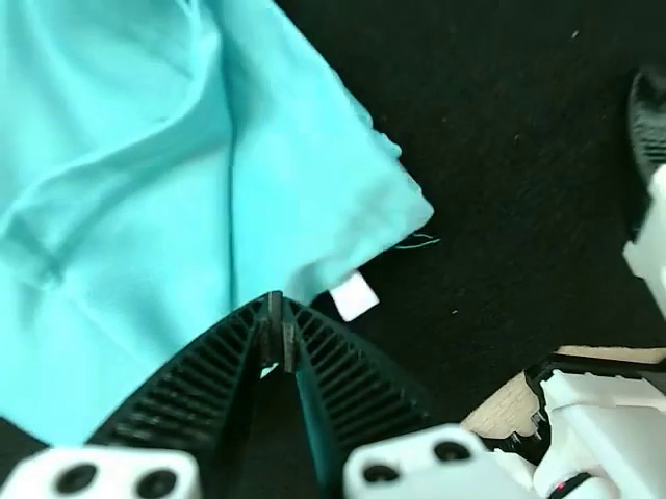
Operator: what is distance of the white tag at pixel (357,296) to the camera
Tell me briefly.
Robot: 17.8 centimetres or so.
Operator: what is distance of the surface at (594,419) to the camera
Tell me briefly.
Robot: 16.8 centimetres or so.
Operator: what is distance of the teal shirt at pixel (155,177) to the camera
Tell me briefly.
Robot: 15.7 centimetres or so.
